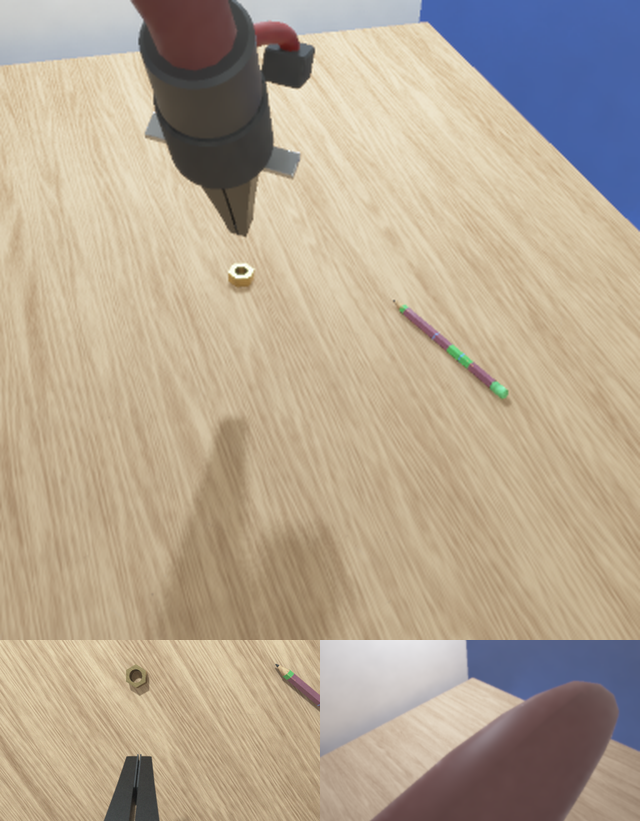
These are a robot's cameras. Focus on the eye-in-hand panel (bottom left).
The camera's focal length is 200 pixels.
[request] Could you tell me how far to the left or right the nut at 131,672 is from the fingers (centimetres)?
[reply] 1.7 cm left
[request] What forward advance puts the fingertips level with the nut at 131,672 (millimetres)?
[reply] 113 mm
